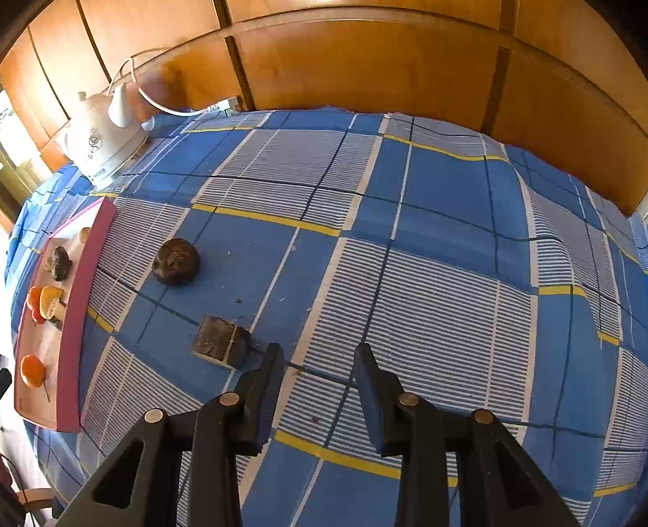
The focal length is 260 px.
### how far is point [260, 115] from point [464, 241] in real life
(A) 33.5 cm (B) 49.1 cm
A

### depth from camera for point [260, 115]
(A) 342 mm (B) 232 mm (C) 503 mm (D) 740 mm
A

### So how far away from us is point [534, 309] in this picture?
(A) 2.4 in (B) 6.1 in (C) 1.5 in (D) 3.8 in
B

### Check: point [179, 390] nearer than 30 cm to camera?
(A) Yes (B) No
A

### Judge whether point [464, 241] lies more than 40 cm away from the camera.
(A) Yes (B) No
B

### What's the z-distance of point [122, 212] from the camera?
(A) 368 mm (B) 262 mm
B

